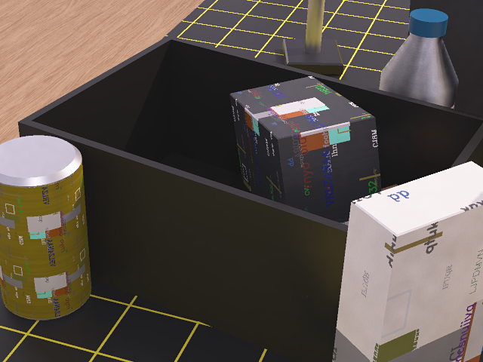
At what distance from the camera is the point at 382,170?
0.73m

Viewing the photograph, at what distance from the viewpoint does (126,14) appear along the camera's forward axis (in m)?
3.47

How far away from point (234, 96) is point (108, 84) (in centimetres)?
11.0

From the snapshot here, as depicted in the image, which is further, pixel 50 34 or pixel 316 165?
pixel 50 34

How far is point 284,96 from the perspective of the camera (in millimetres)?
662

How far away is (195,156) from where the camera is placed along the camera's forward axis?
830mm

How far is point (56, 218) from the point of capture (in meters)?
0.59

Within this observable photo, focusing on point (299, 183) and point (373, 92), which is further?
point (373, 92)

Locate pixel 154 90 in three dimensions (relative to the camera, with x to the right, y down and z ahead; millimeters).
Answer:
(-78, -82, 781)

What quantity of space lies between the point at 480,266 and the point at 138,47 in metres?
2.80

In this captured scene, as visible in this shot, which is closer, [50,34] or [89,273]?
[89,273]

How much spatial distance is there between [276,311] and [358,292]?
0.12 meters

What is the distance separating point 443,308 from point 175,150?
40.3 centimetres

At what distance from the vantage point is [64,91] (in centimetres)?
286.3

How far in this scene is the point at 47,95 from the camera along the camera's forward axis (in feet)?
9.30

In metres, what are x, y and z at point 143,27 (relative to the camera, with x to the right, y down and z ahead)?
(-0.377, -0.593, 3.359)

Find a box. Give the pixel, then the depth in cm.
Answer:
(306, 147), 58.5 cm

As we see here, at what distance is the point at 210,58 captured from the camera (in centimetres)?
76.9
